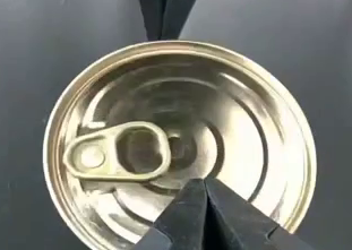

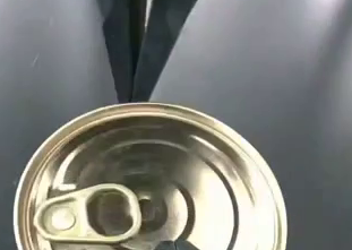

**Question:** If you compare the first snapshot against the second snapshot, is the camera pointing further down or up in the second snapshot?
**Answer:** up

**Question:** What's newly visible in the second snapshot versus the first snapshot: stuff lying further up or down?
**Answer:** up

